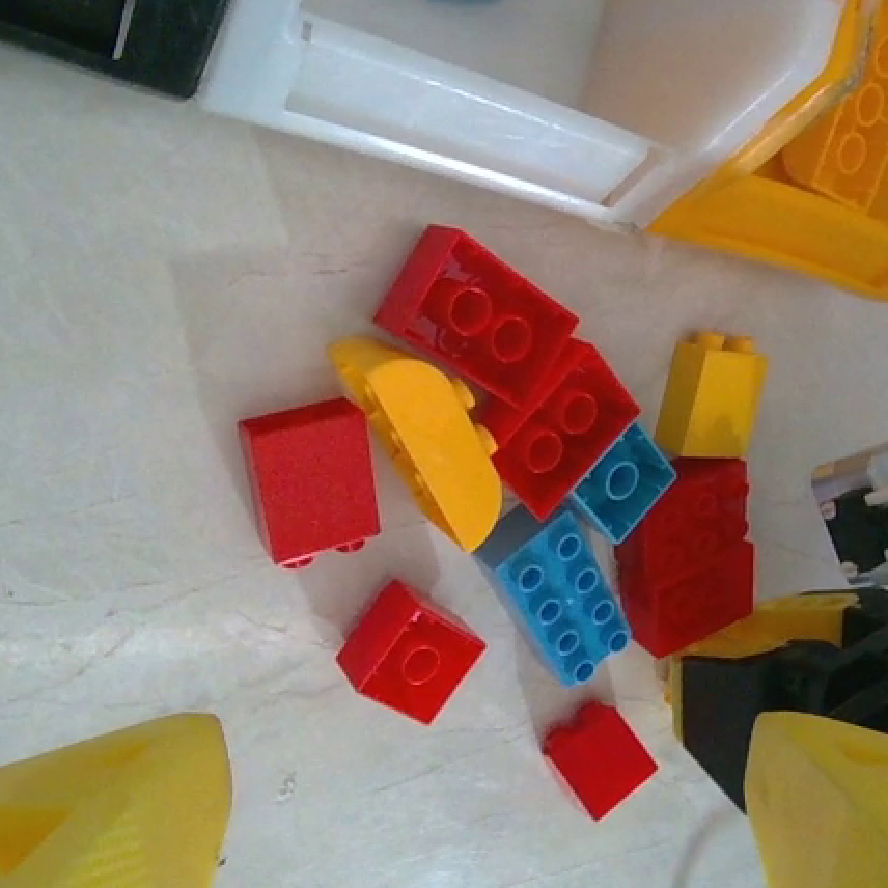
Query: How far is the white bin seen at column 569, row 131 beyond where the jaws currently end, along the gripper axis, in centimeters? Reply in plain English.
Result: In the pointing direction, the distance still to close between the jaws and the white bin seen at column 569, row 131 is 14.1 cm.
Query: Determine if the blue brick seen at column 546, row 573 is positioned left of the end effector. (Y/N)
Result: N
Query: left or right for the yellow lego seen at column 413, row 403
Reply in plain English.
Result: Measured against the claw, the yellow lego seen at column 413, row 403 lies left.
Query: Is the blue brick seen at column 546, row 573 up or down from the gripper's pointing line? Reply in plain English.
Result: In gripper coordinates, the vertical direction toward the blue brick seen at column 546, row 573 is down.
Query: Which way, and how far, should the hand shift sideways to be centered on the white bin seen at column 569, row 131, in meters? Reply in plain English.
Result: Laterally, the white bin seen at column 569, row 131 lies away from the gripper tips by 0.021 m right.
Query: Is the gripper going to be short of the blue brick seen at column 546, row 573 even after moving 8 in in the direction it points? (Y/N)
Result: N
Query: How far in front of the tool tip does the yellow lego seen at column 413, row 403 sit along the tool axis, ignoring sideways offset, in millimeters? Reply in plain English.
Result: Moving straight along its axis, the tool tip reaches the level of the yellow lego seen at column 413, row 403 after 126 mm.
